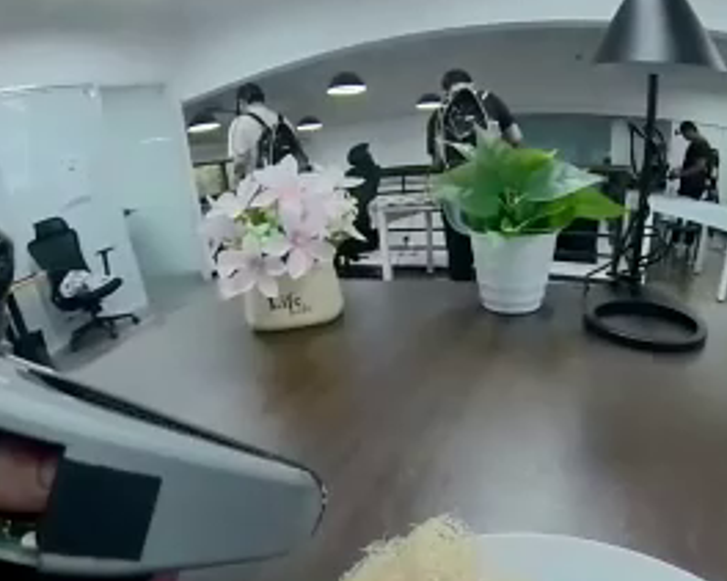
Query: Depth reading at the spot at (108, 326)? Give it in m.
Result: About 3.55 m.
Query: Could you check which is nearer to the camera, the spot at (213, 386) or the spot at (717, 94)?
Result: The closer one is the spot at (213, 386).
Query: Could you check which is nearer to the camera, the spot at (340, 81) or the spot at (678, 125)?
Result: The closer one is the spot at (678, 125).
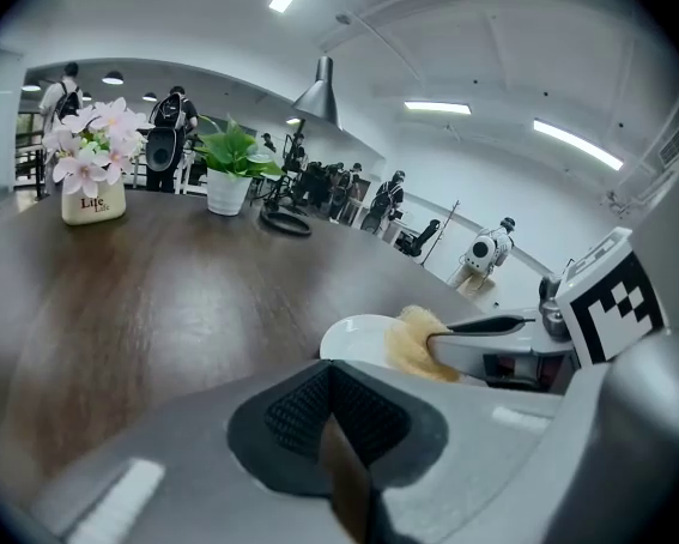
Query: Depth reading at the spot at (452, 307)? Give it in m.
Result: About 0.44 m.
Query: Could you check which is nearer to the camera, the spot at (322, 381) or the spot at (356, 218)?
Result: The closer one is the spot at (322, 381).
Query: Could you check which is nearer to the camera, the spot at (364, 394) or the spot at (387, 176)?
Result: The closer one is the spot at (364, 394).
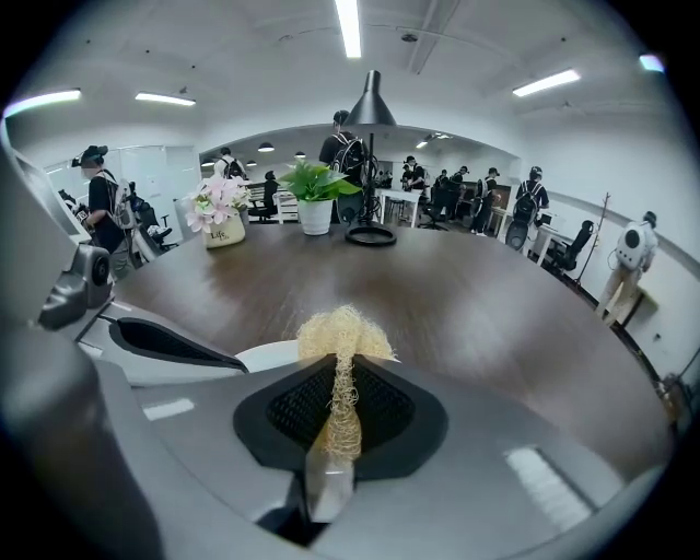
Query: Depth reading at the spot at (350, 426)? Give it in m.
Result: About 0.09 m.
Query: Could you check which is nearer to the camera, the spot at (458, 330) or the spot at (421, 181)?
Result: The closer one is the spot at (458, 330).
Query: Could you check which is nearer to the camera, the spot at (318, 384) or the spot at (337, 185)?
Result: The closer one is the spot at (318, 384).
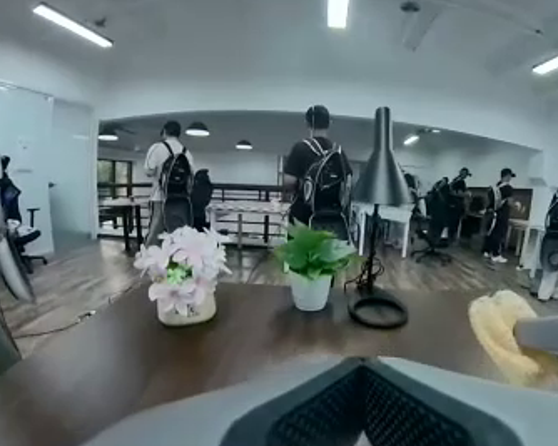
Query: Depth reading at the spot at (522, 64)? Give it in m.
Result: About 2.30 m.
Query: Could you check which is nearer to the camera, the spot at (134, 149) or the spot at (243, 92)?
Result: The closer one is the spot at (243, 92).
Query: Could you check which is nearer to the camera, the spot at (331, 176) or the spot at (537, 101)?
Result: The closer one is the spot at (331, 176).
